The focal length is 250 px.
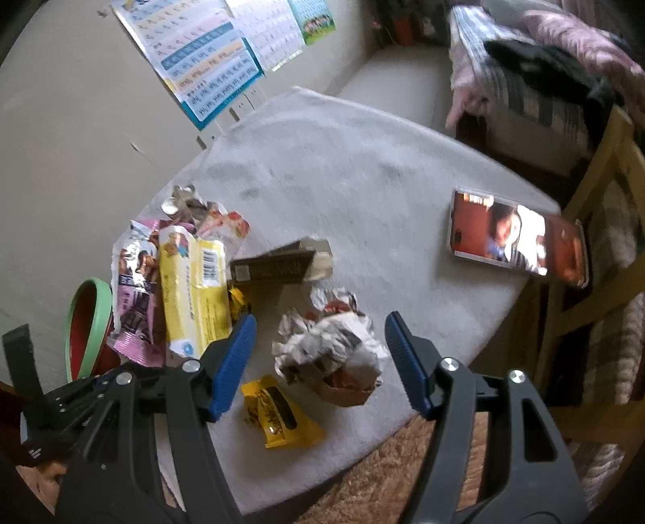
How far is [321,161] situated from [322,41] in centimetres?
124.6

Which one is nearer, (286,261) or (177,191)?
(286,261)

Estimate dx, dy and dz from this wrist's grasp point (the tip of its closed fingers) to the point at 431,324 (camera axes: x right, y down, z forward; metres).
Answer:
(0.082, 0.017, 0.042)

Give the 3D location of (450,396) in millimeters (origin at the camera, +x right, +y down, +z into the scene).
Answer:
(38, 42, 57)

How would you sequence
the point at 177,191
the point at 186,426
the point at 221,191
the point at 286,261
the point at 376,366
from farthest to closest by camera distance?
the point at 221,191 → the point at 177,191 → the point at 286,261 → the point at 376,366 → the point at 186,426

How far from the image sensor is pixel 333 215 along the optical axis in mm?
249

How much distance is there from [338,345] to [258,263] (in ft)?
0.315

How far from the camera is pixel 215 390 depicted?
6.8 centimetres

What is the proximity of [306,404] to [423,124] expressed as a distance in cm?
111.0

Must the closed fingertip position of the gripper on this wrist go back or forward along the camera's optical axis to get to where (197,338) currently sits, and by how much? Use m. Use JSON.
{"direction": "forward", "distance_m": 0.031}

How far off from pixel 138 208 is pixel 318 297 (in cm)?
63.7

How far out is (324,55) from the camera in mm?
1033

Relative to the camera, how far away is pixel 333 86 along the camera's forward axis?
1188 mm

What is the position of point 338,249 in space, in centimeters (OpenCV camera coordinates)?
(1.5, -0.5, 22.8)

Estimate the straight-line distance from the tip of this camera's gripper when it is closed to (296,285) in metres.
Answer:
0.080

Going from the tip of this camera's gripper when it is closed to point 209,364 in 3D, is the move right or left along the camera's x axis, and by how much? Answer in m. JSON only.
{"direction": "left", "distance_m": 0.043}

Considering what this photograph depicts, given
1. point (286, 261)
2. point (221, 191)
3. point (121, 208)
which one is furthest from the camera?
point (121, 208)

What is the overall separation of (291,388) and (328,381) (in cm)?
7.4

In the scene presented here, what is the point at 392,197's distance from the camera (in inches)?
9.35

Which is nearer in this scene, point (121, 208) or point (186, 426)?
point (186, 426)

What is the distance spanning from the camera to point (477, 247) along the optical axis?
176 millimetres

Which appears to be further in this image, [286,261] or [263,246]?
[263,246]

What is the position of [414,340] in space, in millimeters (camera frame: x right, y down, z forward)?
(36, 34, 89)

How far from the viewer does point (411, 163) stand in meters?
0.252

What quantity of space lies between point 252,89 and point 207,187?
661mm

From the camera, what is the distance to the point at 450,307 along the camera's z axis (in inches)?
6.80

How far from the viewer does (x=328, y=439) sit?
0.493ft
